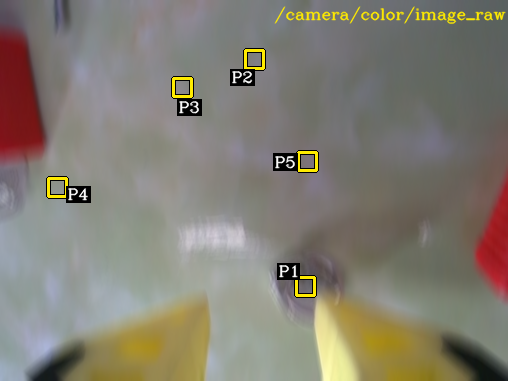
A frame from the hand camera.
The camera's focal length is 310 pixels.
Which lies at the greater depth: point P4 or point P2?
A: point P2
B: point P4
B
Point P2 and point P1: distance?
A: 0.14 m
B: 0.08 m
B
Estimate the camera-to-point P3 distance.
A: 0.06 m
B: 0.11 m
B
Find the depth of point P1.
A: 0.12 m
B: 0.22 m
A
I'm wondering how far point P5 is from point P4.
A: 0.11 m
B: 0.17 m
A
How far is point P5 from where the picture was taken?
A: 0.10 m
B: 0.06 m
A
